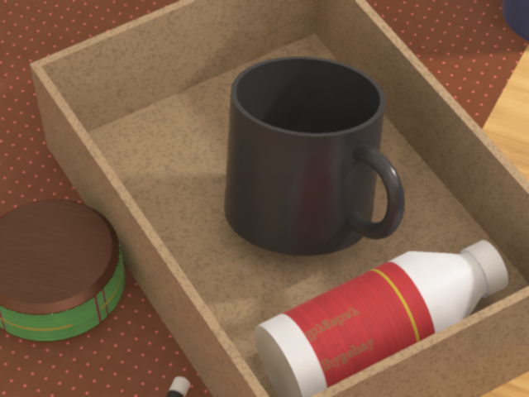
The scene depth at the bottle at (374, 317) is 92.7 centimetres.
Relative to the camera, the mug at (307, 171) sits at a depth of 95.9 centimetres.
The can at (57, 270) lies at roughly 98.5 centimetres from the camera.
From where the picture was taken, the point at (12, 29) is about 116.6 centimetres away.
The distance between the camera and the point at (295, 301) comes out to 100.2 centimetres.
The z-distance from the camera to the point at (345, 178) is 96.9 centimetres.
Looking through the camera, the point at (33, 224) is about 100.8 centimetres away.
